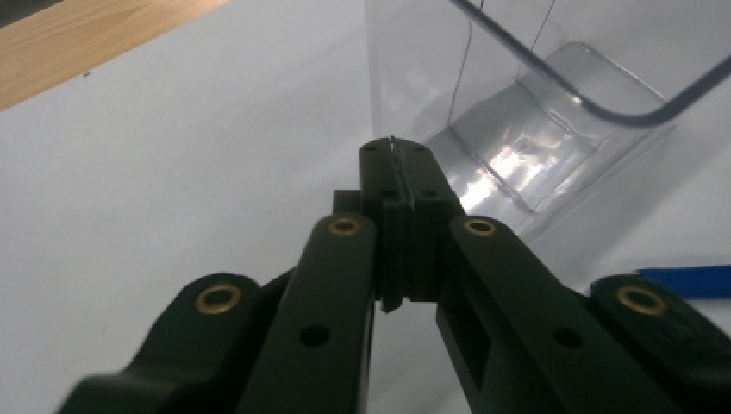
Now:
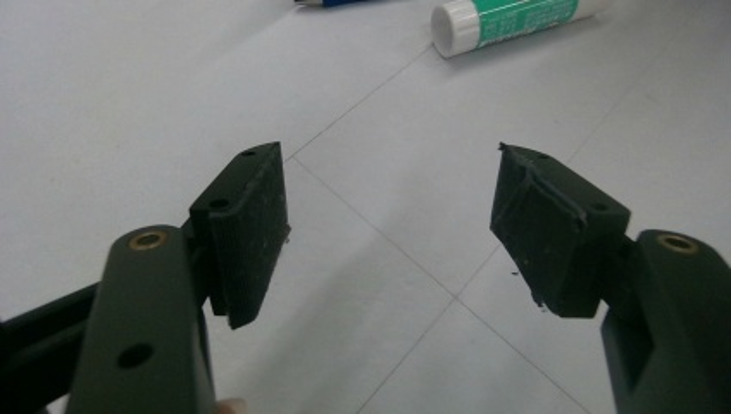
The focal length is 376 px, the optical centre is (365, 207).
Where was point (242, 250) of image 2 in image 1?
on the gripper
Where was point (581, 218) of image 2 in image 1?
on the gripper
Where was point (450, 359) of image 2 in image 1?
out of view
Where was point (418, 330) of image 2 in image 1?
out of view
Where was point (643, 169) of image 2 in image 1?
out of view
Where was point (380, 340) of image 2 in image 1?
out of view
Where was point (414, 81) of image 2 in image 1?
out of view
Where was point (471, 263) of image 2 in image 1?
out of view
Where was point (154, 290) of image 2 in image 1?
on the gripper
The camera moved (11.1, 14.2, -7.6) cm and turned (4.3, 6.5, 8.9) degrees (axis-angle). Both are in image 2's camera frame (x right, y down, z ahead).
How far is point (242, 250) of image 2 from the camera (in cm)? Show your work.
Match in image 1: it moves with the camera, so can't triangulate
Depth by eye ≈ 7.6 cm
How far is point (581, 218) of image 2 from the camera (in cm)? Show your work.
Match in image 1: it moves with the camera, so can't triangulate
Depth by eye ≈ 7.5 cm
